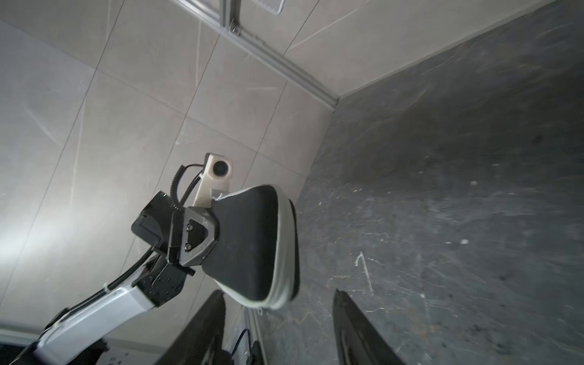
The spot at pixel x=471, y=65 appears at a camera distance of 31.0 centimeters.
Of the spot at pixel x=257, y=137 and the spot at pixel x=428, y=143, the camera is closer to the spot at pixel x=428, y=143.
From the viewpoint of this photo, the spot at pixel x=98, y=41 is 55.9 centimeters away.
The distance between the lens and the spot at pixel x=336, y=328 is 9.0 centimeters.
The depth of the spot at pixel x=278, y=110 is 71.9 centimeters.
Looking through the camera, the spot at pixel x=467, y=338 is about 20.4 centimeters away.
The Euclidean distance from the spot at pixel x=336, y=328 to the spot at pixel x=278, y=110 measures 69.7 centimeters.
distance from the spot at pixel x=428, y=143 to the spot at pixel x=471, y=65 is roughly 12.2 centimeters
